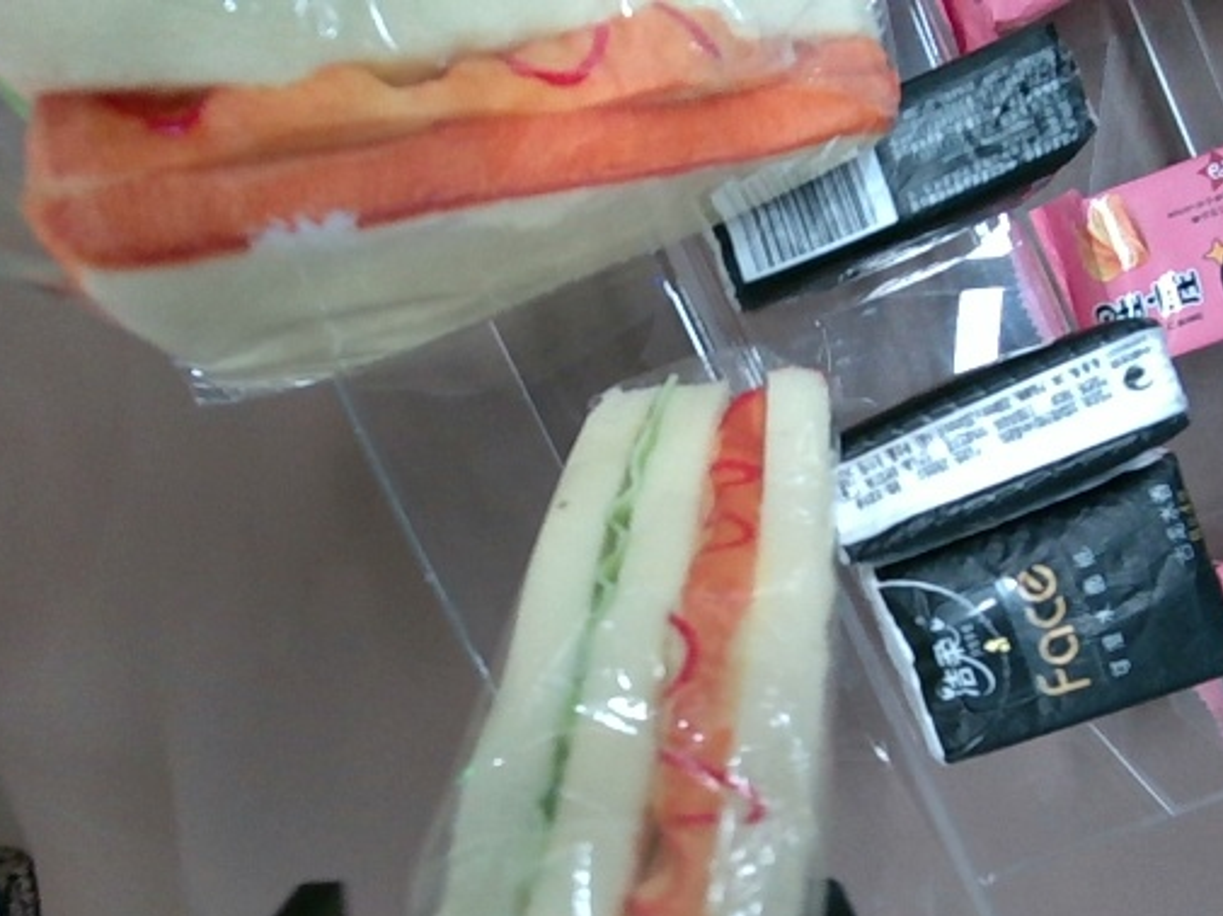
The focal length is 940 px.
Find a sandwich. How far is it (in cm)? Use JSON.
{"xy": [628, 897], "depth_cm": 12.1}
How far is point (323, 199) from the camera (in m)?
0.110
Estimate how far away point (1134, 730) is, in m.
0.333
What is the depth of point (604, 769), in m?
0.131
